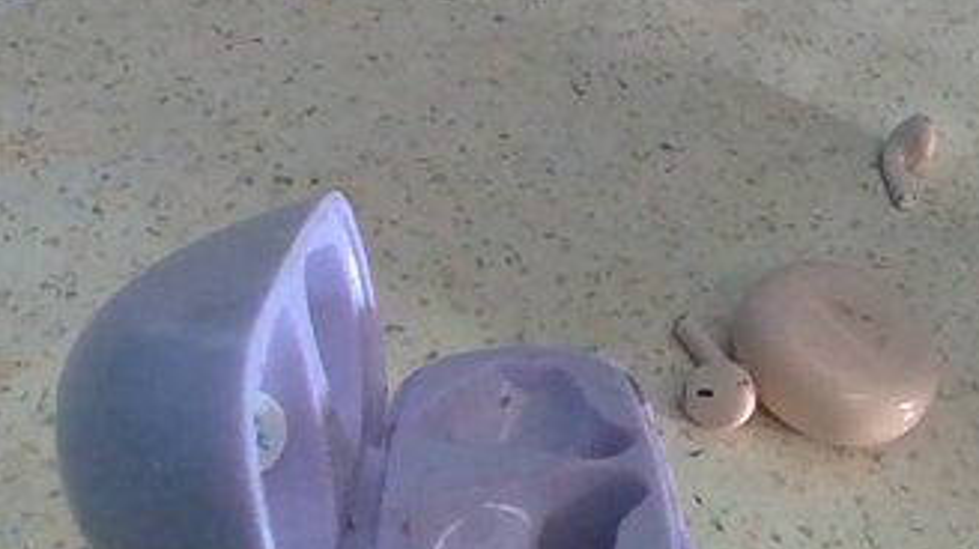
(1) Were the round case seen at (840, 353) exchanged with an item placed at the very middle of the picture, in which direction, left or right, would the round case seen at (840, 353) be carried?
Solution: Left.
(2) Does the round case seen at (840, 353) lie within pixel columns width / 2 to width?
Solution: Yes.
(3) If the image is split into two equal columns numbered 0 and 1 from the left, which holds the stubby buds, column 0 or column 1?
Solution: Column 1.
